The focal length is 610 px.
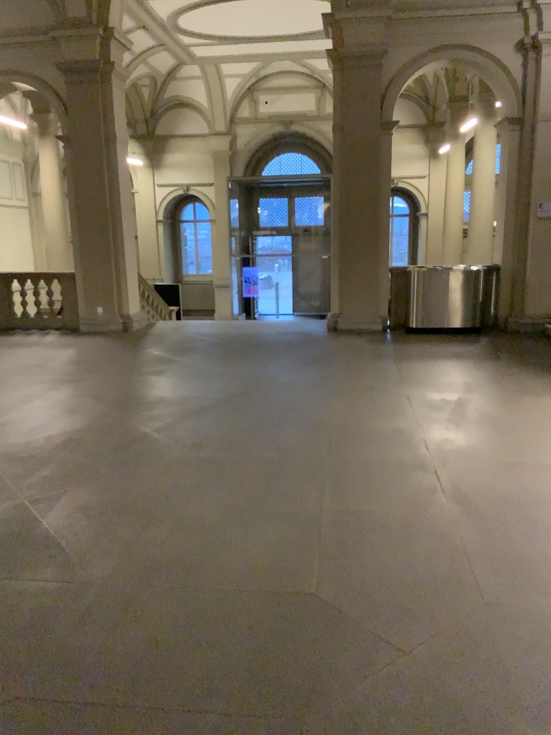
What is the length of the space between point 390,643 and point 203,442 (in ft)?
8.53

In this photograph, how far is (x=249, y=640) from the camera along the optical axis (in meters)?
2.40

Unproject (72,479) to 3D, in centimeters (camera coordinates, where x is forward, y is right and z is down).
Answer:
(402, -133, 79)

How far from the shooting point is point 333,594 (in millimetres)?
2699

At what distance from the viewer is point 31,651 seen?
7.74ft

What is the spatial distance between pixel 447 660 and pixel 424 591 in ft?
1.45

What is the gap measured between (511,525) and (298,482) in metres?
1.30

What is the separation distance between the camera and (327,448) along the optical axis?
15.0ft

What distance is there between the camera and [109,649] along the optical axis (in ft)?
7.78

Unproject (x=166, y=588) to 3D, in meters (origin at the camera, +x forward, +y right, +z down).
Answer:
(2.77, -0.49, 1.03)

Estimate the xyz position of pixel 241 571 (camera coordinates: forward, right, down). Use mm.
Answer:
(2900, -157, 1003)

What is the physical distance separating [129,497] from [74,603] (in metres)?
1.11

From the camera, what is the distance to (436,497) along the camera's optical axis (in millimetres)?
3668

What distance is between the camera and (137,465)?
426 centimetres

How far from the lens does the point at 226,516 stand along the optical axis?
348cm

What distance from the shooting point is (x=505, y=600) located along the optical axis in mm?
2629

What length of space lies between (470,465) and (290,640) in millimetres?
2206
